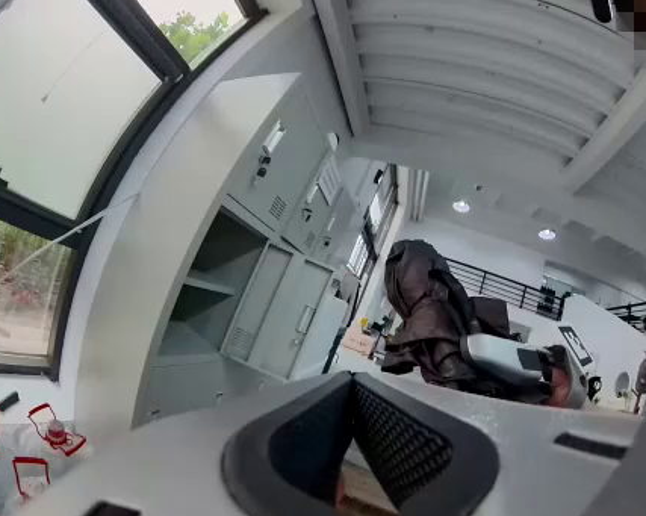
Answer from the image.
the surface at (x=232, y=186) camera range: 56 centimetres
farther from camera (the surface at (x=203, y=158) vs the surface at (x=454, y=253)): the surface at (x=454, y=253)
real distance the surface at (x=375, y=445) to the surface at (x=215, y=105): 96 centimetres
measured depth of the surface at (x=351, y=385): 10 centimetres
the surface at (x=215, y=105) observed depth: 69 centimetres
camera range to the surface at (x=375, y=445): 8 centimetres
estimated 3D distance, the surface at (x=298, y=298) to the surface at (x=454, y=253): 658 centimetres
